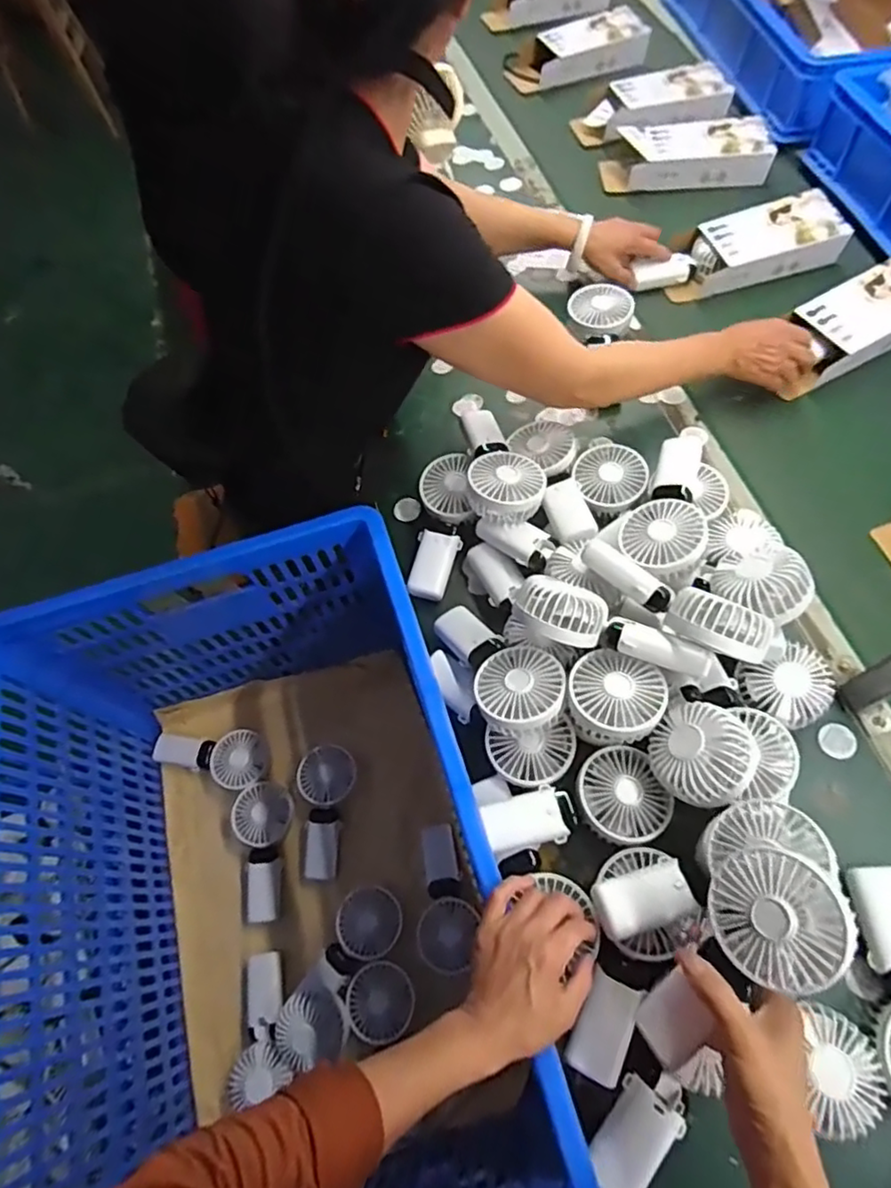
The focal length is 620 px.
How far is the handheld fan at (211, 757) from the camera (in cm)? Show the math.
Endpoints: (153, 760), (268, 754)
True span ≈ 18.2 cm
Span in pixels = √((268 − 153)² + (760 − 754)²) = 115 px
Distance from the camera = focal length × true span / span in pixels = 620 × 18.2 / 115 = 98.1 cm
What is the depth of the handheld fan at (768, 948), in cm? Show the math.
Endpoints: (636, 1018), (849, 903)
True span ≈ 17.0 cm
Span in pixels = √((849 − 636)² + (1018 − 903)²) = 242 px
Distance from the camera = focal length × true span / span in pixels = 620 × 17.0 / 242 = 43.6 cm
